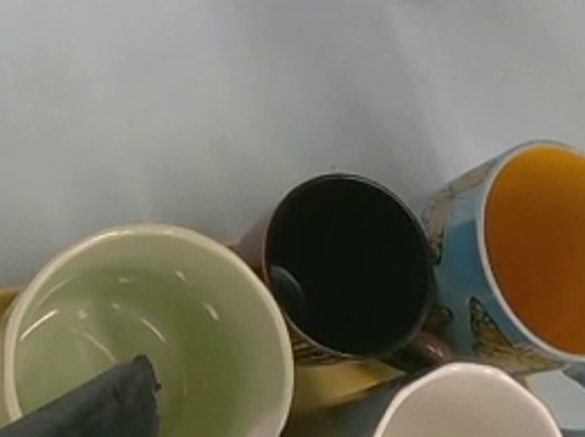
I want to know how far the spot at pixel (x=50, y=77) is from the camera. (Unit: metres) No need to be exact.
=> Looks like 0.38 metres.
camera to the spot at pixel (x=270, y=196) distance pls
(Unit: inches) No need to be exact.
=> Depth: 16 inches.
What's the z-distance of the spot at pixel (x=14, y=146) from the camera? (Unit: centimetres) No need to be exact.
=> 36 centimetres from the camera.
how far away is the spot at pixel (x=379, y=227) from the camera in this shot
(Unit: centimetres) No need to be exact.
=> 33 centimetres.
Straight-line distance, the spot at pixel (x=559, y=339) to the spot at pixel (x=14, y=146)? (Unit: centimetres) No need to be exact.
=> Best guess: 23 centimetres.
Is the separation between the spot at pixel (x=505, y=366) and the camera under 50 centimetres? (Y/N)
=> Y
